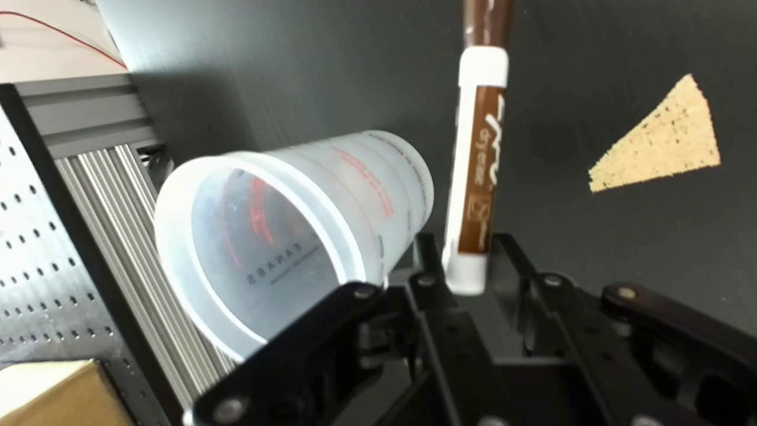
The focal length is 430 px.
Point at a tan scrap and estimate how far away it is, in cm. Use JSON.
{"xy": [662, 142], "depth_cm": 18.4}
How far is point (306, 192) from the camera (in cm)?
13.8
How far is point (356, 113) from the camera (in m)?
0.24
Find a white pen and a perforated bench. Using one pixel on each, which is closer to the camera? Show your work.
White pen: at (480, 165), depth ≈ 15.5 cm
Perforated bench: at (53, 260), depth ≈ 29.4 cm
Comparison: 15.5 < 29.4
Answer: white pen
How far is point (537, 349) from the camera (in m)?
0.13
